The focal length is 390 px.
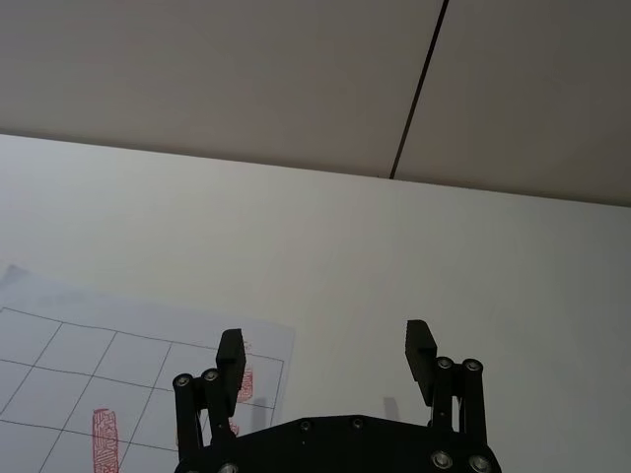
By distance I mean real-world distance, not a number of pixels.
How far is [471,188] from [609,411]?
23.4 centimetres

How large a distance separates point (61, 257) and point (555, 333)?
0.405 meters

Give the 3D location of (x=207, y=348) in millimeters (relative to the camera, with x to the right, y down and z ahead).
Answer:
(-74, 79, 275)

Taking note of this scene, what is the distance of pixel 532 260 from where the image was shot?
363 mm

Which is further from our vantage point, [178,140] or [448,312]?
[178,140]

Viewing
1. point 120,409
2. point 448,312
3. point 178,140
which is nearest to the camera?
point 120,409

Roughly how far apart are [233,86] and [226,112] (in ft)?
0.096

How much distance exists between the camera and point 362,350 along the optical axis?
0.951ft

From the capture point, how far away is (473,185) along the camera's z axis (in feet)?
1.387

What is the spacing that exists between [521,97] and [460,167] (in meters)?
0.086

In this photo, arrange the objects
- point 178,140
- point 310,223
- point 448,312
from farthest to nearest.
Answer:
1. point 178,140
2. point 310,223
3. point 448,312

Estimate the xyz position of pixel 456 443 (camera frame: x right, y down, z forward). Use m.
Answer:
(0.040, 0.057, 0.105)

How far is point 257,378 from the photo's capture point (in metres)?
0.266

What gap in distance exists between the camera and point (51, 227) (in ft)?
1.048

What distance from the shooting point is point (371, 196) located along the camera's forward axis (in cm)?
38.9

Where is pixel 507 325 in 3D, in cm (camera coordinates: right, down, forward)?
(16.1, 7.3, 31.8)

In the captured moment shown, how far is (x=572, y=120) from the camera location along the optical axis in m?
0.360

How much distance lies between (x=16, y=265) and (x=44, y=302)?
0.141 feet

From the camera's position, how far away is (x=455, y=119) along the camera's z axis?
36.5 centimetres

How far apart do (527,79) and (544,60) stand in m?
0.018

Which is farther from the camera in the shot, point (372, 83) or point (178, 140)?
point (178, 140)

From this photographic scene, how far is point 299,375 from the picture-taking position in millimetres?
272
